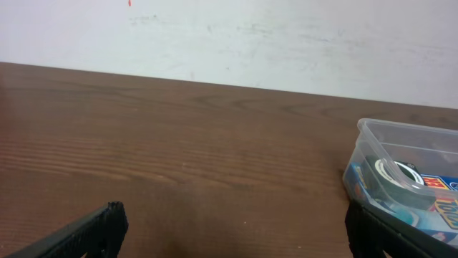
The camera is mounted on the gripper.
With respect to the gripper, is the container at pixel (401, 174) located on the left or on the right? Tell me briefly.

right

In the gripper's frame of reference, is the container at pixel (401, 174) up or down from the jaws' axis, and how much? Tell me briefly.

It's 7.5 cm down.

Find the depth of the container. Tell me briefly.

That's 24.0 cm.

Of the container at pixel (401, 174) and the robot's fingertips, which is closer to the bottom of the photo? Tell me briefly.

The robot's fingertips are closer to the bottom edge than the container at pixel (401, 174).

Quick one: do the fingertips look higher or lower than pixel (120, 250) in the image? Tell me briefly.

The fingertips are higher in the image.

